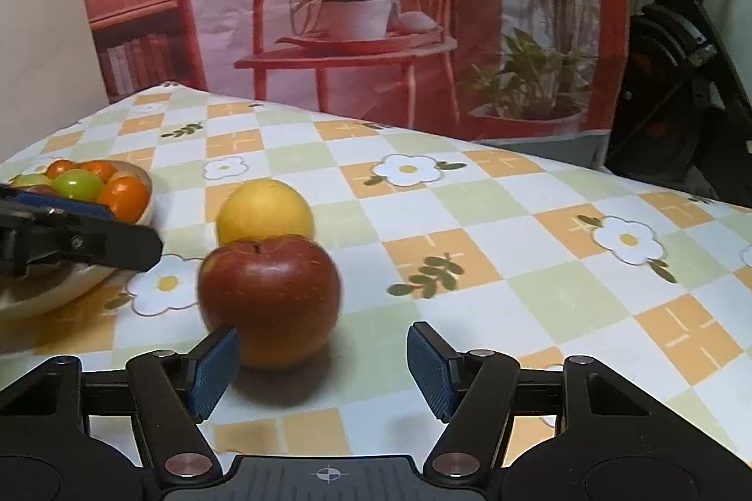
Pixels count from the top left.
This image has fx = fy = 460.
1. To crop the red apple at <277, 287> out of the photo while keeping the lemon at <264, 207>, which edge should you trim from: top or bottom?
Bottom.
2. A curtain is raised over the photo from its bottom edge. Which of the red apple or the lemon gets covered first?
The red apple.
3. Which side edge, left or right, could the bowl at <24, 304> reach with the shorter sideways trip?
Left.
